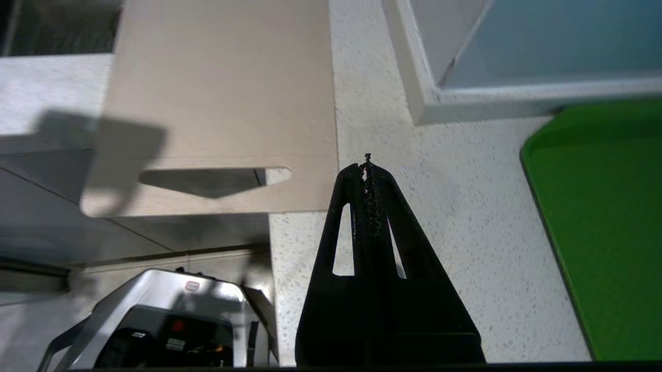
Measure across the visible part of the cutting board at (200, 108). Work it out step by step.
True size ≈ 24.3 cm
Edge pixels: (104, 108), (333, 108)
Size in pixels = 333 - 104 = 229 px
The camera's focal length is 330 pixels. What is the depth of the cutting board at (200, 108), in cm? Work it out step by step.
Depth = focal length * true size / size in pixels = 330 * 24.3 / 229 = 35.0 cm
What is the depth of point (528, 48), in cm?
30.3
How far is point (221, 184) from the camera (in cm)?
33.4
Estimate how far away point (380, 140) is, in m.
0.362
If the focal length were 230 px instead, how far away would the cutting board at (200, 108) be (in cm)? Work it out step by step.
Depth = focal length * true size / size in pixels = 230 * 24.3 / 229 = 24.4 cm
